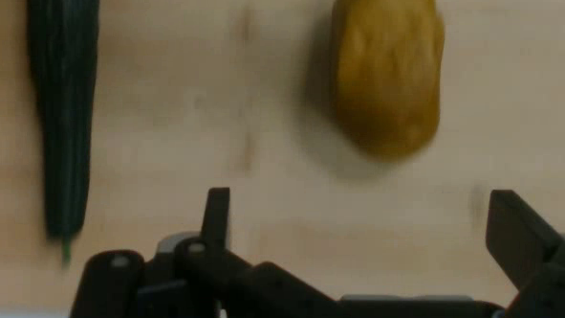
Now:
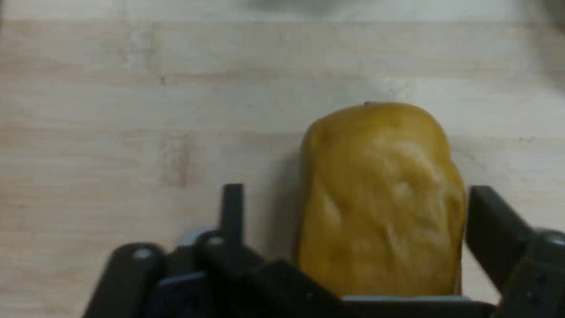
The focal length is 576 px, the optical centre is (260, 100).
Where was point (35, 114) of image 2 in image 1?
out of view
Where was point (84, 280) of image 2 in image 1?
[178, 98]
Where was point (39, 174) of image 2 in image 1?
[141, 26]
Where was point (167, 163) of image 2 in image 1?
[234, 19]
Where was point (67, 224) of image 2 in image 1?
[164, 61]
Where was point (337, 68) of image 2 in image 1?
out of view
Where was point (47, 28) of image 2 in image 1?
out of view
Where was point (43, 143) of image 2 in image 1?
[142, 3]
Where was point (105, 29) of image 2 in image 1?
out of view
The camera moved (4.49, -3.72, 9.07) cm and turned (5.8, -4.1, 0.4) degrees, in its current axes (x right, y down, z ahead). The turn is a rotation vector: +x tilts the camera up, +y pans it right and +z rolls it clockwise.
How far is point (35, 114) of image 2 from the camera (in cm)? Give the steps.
Match in image 1: out of view, so can't triangulate
Depth ≈ 23.6 cm
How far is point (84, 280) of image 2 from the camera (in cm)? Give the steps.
Match in image 1: (178, 98)
Lens distortion: small
Corrected for the turn = (178, 98) rotated by (-5.8, 4.1, -0.4) degrees = (220, 157)
Shift in x = 220 − 84 = 136 px
Pixels from centre = 220 − 260 = -40 px
Depth = (focal length × move right − pixels from centre × move ahead) ÷ shift = (576 × 4.49 − (-40) × 9.07) ÷ 136 = (2586.24 − (-362.8)) ÷ 136 = 2949.04 ÷ 136 = 21.7 cm
